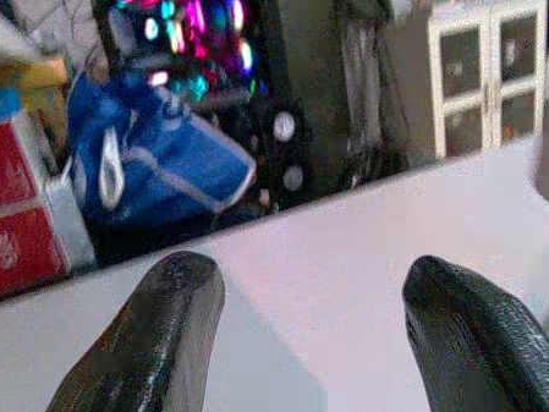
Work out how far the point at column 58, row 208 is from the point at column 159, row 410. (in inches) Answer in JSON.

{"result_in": 26.1}

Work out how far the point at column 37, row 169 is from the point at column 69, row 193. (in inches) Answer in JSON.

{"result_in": 2.0}

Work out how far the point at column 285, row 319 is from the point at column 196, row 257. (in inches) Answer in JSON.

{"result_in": 14.2}

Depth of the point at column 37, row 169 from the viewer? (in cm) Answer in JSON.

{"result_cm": 66.4}

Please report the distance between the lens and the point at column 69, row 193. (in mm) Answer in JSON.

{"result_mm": 675}

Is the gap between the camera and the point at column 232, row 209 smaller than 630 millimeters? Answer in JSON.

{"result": false}

